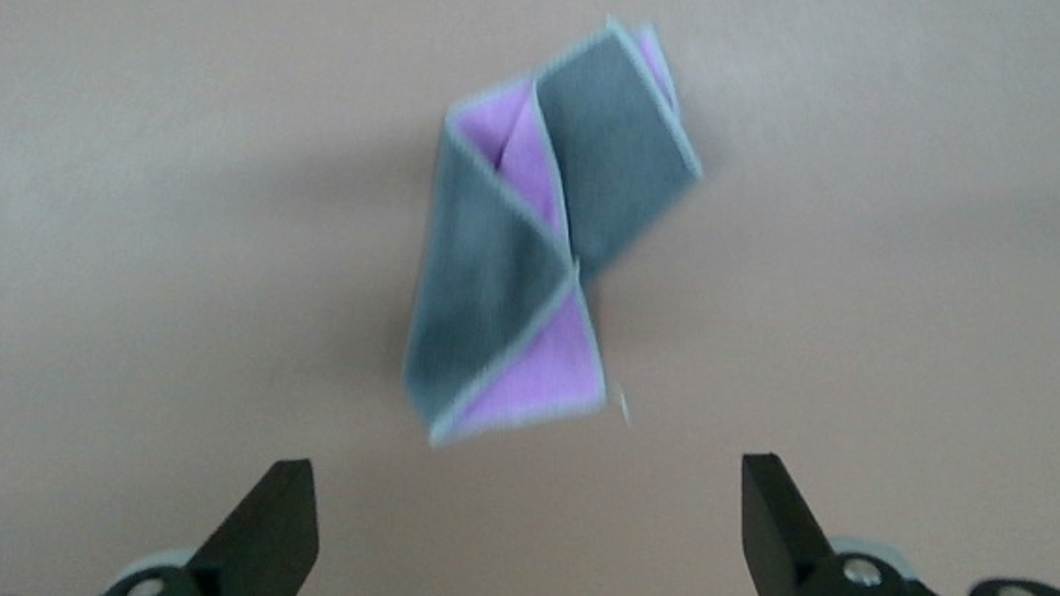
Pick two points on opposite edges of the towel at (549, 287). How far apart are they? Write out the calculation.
Real size ≈ 21.4 cm
Opposite edges: (528, 422), (588, 38)
Size in pixels = √((588 - 528)² + (422 - 38)²) = 389 px
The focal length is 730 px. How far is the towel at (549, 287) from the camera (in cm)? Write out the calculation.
Depth = focal length · real size / size in pixels = 730 · 21.4 / 389 = 40.2 cm
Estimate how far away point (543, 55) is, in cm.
38.3
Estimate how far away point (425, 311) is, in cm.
39.9
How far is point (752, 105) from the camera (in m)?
0.384
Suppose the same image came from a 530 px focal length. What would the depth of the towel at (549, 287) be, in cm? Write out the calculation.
Depth = focal length · real size / size in pixels = 530 · 21.4 / 389 = 29.2 cm
